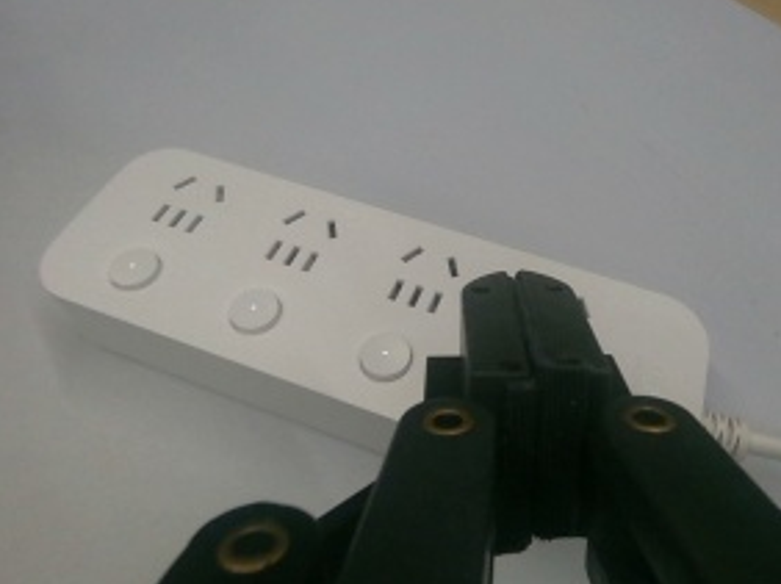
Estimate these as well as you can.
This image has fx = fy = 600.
Planning a pinch grasp: is the button seen at 386,352 narrower than the 0.03 metres finger gap? Answer in JSON. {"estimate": true}
What's the z-distance of the button seen at 386,352 from the camera in m? Round it. Answer in JSON. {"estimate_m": 0.17}
